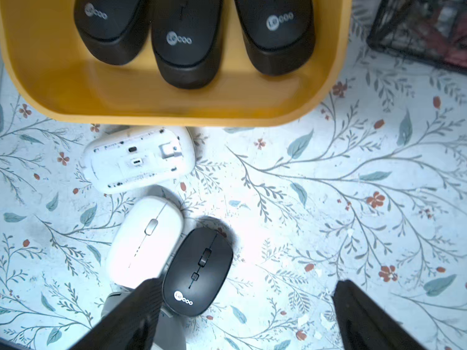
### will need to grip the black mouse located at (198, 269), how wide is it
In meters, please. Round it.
0.06 m

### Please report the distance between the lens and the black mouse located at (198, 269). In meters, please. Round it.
0.21 m

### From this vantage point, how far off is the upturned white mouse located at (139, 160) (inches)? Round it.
8 in

